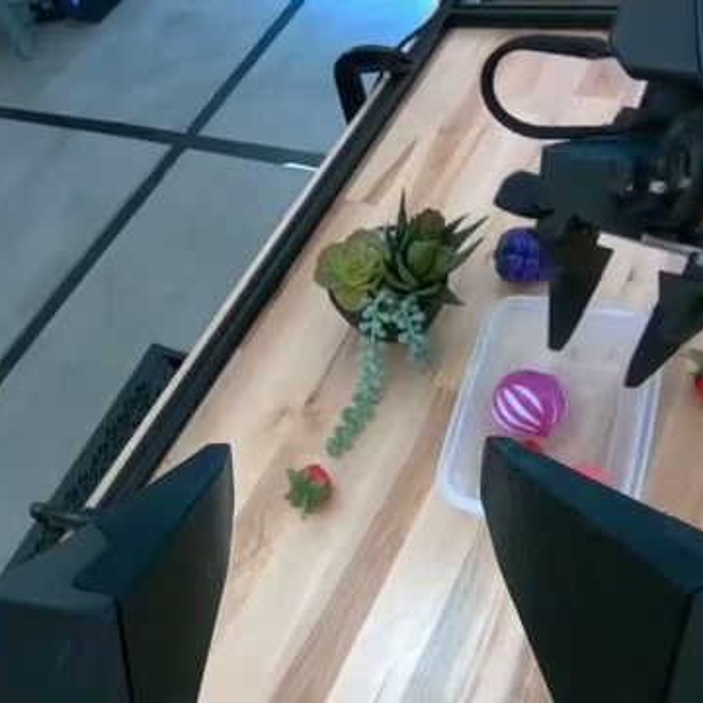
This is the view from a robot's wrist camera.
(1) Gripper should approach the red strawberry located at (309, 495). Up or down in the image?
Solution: down
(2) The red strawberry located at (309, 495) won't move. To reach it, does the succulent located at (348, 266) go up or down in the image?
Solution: down
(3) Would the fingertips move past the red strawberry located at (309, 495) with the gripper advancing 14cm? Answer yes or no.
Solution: no
